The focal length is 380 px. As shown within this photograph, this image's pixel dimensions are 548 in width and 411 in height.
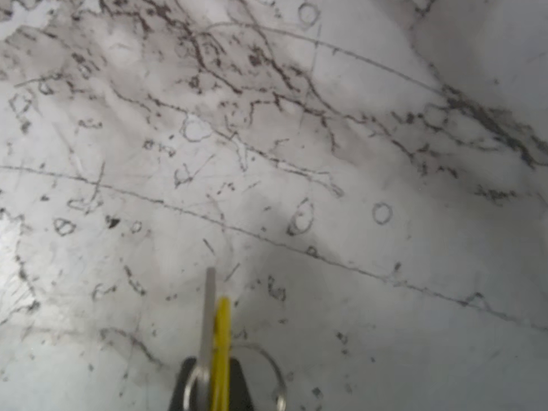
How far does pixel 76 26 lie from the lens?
0.085 meters

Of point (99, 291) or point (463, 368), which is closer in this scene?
point (99, 291)

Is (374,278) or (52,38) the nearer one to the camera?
(52,38)

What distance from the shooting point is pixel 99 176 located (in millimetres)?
91

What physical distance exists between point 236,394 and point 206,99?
64 mm

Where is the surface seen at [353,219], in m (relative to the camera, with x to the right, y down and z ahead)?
(0.021, 0.003, 0.108)

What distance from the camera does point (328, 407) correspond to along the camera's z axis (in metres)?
0.114

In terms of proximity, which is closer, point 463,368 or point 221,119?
point 221,119

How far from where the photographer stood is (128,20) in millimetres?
87

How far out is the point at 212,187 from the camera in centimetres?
9.8

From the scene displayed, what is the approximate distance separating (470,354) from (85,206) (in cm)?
11.4

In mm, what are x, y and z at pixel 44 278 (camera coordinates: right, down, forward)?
(-59, 18, 92)

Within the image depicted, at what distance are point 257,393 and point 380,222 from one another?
2.18 inches

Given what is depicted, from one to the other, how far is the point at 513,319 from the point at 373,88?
0.074 metres

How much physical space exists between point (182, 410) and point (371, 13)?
0.325 ft

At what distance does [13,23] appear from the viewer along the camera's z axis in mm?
81

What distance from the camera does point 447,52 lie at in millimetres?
108

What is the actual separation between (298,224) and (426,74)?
52 mm

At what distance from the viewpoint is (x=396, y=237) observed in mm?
112

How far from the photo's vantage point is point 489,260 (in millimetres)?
119

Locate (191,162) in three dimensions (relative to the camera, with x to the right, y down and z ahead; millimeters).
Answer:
(-22, -11, 96)
